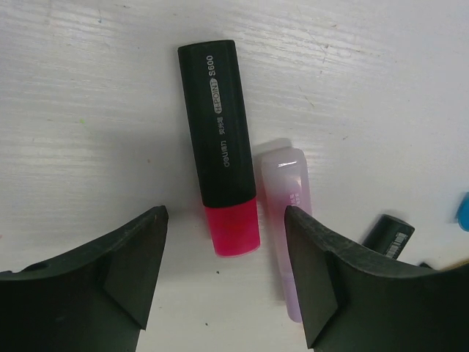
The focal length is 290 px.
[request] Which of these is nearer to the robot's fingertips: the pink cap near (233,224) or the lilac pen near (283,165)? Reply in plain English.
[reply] Looks like the pink cap.
